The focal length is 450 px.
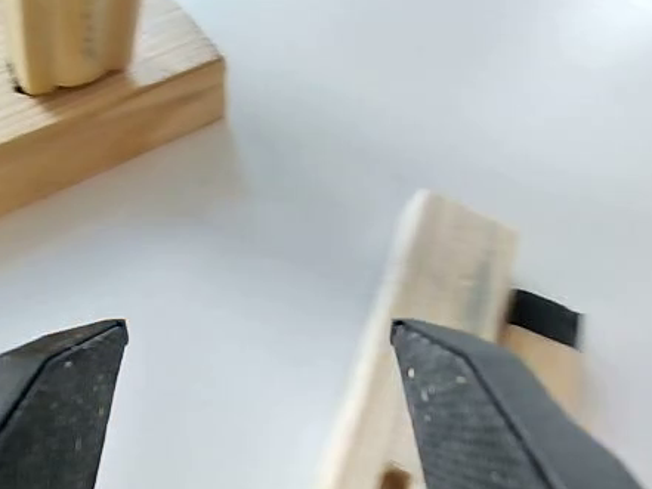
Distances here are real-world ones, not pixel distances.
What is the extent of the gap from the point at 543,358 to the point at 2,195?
0.180 meters

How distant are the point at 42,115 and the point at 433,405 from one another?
140 millimetres

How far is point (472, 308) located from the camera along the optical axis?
0.147m

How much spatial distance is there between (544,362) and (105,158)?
0.162 m

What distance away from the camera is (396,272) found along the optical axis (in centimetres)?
14.7

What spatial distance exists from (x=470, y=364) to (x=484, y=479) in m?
0.017

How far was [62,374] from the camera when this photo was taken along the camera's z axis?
6.7 centimetres

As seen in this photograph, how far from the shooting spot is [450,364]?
0.249 feet

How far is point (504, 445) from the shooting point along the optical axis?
2.36 inches

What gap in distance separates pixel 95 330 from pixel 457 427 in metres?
0.069

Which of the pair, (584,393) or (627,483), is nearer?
(627,483)

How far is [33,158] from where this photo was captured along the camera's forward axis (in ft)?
0.453

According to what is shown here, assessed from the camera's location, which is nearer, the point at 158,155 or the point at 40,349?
the point at 40,349

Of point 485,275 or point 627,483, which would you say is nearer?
point 627,483

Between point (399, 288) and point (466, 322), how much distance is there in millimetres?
23

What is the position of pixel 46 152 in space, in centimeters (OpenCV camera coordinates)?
(-8.9, -2.9, 14.0)

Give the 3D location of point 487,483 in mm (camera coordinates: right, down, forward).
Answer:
(23, 34, 63)

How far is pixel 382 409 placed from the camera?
123 millimetres

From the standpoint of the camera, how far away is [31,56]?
13.1 centimetres

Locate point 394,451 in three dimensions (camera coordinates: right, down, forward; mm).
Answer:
(19, 56, 118)

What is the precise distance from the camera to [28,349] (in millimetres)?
68
